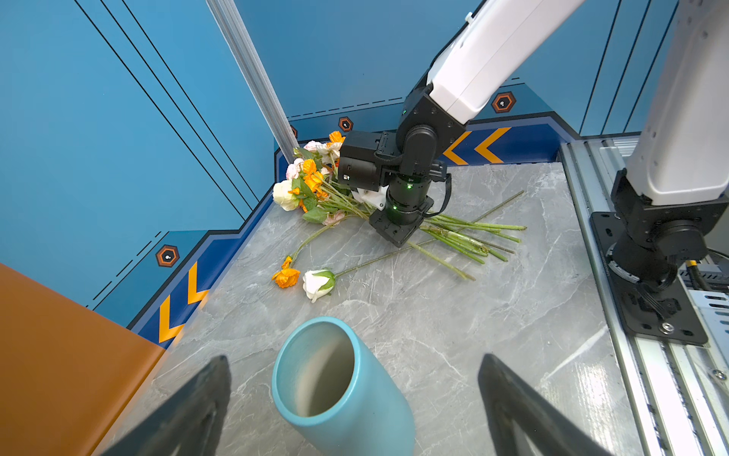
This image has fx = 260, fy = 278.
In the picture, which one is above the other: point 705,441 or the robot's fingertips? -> The robot's fingertips
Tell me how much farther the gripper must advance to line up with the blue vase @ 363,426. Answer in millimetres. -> About 45 mm
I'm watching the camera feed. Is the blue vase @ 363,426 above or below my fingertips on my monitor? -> Below
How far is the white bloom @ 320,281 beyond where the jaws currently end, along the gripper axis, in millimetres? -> About 315 mm
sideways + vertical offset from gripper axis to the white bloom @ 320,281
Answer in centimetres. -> 6.0 cm to the left and 21.1 cm down
